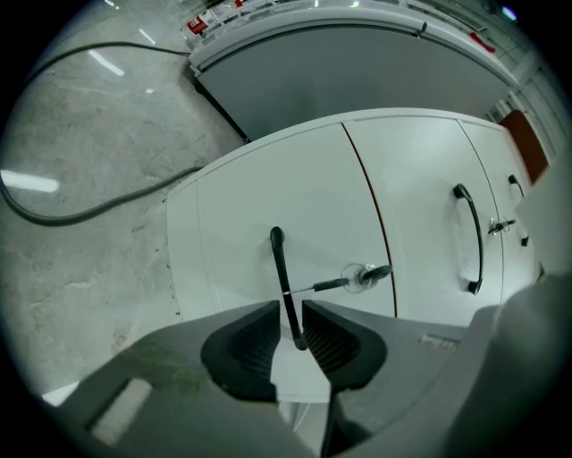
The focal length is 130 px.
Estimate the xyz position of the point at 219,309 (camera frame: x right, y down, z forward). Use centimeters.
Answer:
(-7.7, 8.6, 12.7)

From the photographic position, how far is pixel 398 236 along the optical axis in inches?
3.66

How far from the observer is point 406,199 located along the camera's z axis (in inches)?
3.66

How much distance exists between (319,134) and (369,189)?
7.2 centimetres

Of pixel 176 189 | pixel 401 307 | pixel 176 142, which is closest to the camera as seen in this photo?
pixel 401 307

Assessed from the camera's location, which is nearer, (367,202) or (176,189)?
(367,202)

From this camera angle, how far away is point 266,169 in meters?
0.124

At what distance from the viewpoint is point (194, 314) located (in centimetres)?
13.7

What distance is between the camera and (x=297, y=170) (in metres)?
0.117

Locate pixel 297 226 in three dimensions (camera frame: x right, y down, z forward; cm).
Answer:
(0.6, -0.4, 11.3)

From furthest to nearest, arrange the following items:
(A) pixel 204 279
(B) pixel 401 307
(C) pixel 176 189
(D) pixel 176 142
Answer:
(D) pixel 176 142, (C) pixel 176 189, (A) pixel 204 279, (B) pixel 401 307

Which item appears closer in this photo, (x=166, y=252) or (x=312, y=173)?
(x=312, y=173)

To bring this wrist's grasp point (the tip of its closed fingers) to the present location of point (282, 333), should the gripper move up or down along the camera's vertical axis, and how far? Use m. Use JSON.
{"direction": "down", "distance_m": 0.042}

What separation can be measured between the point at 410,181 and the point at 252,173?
0.150 meters

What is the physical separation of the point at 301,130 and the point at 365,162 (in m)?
0.072

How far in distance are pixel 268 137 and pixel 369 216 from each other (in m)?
0.128

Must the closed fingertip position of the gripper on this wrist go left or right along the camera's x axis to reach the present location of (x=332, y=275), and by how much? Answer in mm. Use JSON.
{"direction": "right", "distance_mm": 26}

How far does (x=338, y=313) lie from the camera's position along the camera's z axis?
0.075 m

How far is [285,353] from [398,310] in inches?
4.36

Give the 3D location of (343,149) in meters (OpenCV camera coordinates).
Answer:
(0.050, -0.075, 0.108)

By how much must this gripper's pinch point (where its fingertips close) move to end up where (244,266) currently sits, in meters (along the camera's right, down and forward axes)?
(-0.051, -0.021, 0.012)

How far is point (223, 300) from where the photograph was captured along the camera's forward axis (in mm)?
126

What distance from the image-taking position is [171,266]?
0.501ft

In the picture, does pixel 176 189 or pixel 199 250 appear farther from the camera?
pixel 176 189

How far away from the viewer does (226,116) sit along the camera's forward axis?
38.4 centimetres

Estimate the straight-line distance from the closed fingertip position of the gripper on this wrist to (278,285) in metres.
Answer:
0.019
